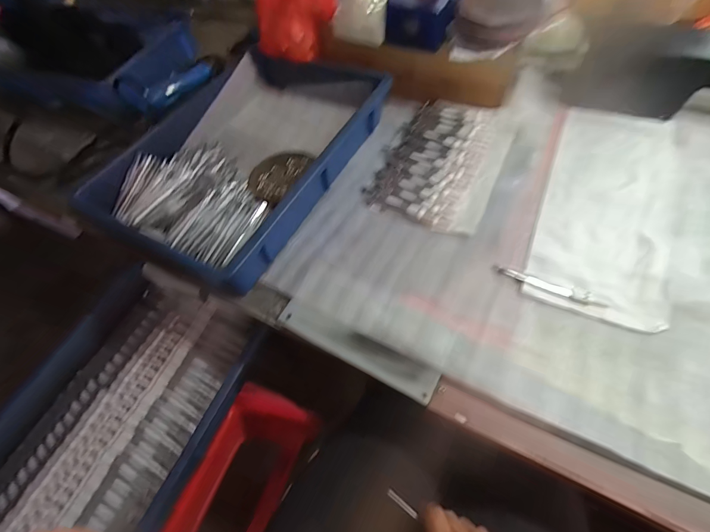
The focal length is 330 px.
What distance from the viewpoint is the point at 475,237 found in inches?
17.74

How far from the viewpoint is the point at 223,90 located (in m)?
0.59

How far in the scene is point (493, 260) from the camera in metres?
0.43

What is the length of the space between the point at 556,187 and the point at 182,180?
21.67 inches

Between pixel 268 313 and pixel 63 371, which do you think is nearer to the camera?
pixel 268 313

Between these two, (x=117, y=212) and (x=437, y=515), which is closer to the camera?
(x=437, y=515)

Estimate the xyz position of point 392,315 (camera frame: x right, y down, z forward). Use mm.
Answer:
(45, 59, 394)

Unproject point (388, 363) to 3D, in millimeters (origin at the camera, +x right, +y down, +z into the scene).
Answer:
(38, 109, 374)

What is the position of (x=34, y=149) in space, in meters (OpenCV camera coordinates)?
(-0.557, -0.202, 0.581)

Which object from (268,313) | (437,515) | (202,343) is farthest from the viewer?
(202,343)

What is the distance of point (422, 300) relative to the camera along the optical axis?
40.4 cm

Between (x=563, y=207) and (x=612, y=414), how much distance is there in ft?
0.88

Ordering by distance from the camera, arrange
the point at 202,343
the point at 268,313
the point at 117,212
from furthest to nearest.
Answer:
1. the point at 202,343
2. the point at 117,212
3. the point at 268,313

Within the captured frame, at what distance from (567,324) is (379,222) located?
0.859ft

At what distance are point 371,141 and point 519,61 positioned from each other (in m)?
0.30

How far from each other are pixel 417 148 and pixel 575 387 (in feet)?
1.28

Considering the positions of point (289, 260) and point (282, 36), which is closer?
point (289, 260)

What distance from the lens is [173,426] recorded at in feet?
1.57

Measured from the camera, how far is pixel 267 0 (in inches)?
21.25

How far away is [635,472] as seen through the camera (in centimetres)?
31.0

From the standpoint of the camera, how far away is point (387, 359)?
0.38 meters

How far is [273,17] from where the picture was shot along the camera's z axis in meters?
0.55

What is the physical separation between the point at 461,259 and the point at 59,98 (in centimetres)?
79.9
